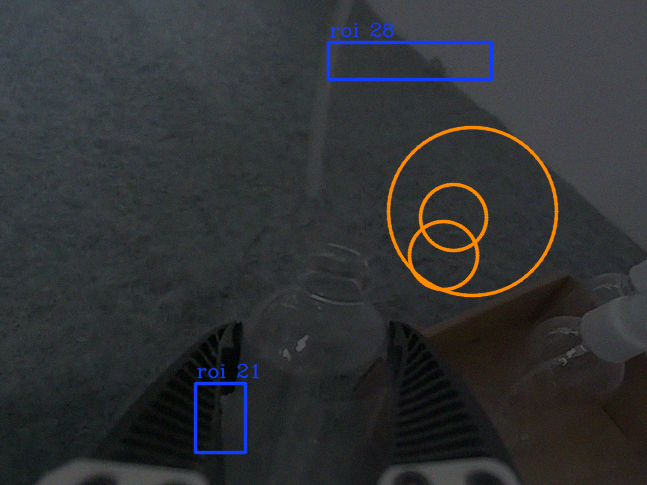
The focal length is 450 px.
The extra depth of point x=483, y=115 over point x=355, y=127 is 0.094 m.
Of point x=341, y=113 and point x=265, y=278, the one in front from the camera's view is point x=265, y=278.
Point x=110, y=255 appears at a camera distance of 0.286 m.
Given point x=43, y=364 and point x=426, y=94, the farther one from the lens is point x=426, y=94.
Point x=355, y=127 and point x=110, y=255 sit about 0.264 m from each other.
